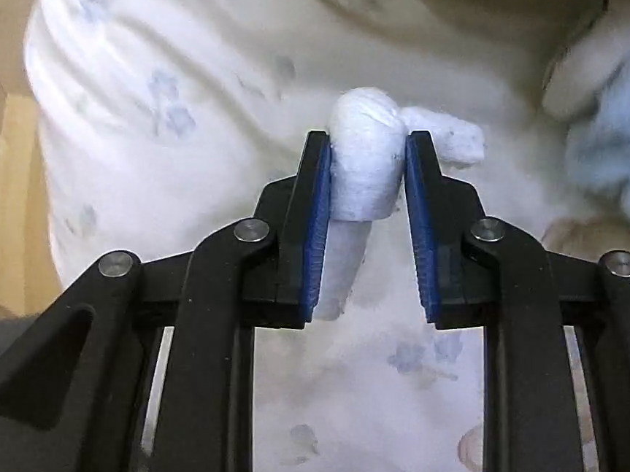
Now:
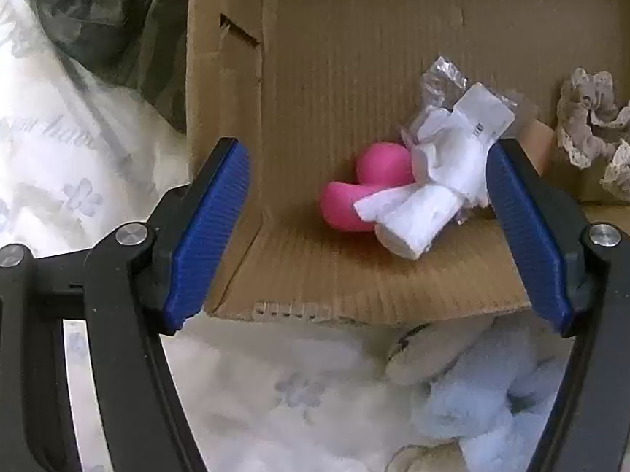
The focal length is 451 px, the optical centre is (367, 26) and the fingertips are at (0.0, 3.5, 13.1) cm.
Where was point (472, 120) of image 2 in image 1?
out of view
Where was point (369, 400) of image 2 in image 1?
[519, 153]
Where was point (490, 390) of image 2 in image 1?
out of view
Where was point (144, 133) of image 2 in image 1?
out of view
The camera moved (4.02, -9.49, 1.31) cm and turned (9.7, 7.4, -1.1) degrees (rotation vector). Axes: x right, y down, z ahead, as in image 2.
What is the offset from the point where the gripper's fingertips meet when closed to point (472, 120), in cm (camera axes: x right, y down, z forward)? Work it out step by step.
In image 1: out of view, so can't triangulate
Estimated depth ~ 21.8 cm
Right of the camera ~ 5.3 cm
Down from the camera ~ 4.7 cm
From the fingertips = (right, down, depth) - fingertips = (5.3, 4.7, 21.8) - (0.0, 3.5, 13.1) = (5.3, 1.2, 8.7) cm
Would closing now pinch that exact spot? no
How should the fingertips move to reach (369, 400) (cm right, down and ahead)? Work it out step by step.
In image 1: (519, 153)
Lens distortion: too large to triangulate
Estimated depth ~ 16.2 cm
Right of the camera ~ 0.1 cm
Down from the camera ~ 18.2 cm
From the fingertips = (right, down, depth) - fingertips = (0.1, 18.2, 16.2) - (0.0, 3.5, 13.1) = (0.1, 14.7, 3.1) cm
Would closing now pinch that exact spot? no
